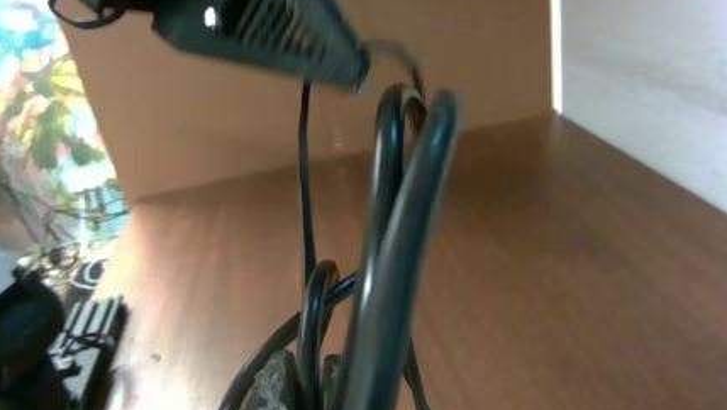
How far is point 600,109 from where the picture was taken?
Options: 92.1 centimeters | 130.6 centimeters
92.1 centimeters
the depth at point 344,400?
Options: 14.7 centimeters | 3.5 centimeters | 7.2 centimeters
7.2 centimeters
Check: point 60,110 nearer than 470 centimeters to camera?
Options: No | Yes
Yes
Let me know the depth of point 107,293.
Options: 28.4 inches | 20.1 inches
28.4 inches
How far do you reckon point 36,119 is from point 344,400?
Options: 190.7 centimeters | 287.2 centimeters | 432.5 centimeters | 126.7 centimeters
287.2 centimeters
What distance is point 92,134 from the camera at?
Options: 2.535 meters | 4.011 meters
2.535 meters
